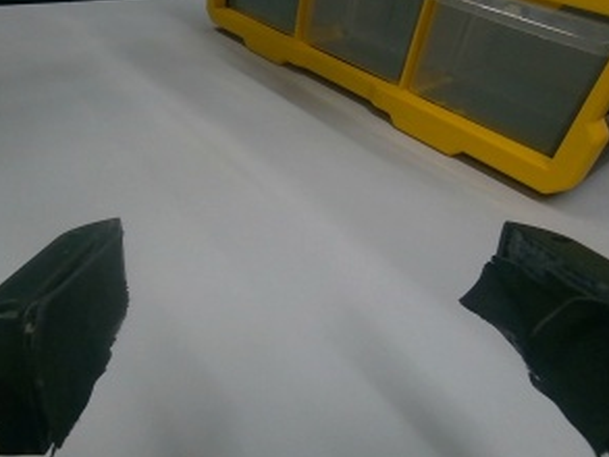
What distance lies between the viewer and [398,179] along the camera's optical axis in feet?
0.982

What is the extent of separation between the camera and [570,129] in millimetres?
272

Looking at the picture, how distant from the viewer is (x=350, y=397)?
17.3cm

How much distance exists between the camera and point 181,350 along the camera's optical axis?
17.7cm

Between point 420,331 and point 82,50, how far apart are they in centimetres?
38.4

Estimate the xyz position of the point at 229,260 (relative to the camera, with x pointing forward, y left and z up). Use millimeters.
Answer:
(219, 37, -16)

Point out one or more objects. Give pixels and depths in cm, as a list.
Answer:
- case (445,42): 31.5 cm

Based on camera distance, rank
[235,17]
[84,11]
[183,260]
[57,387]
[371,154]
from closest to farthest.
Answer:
[57,387], [183,260], [371,154], [235,17], [84,11]

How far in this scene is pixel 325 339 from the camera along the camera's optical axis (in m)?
0.192

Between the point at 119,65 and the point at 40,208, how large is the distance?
20.6cm

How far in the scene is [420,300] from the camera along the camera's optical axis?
0.218 metres

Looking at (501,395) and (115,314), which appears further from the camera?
(501,395)

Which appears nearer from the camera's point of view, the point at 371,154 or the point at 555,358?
the point at 555,358

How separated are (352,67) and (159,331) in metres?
0.280

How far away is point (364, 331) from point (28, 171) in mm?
209

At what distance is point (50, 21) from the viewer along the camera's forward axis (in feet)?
1.457

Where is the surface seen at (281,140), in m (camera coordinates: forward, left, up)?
(0.319, 0.017, 0.063)

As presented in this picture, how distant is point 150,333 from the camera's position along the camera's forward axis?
0.590 ft
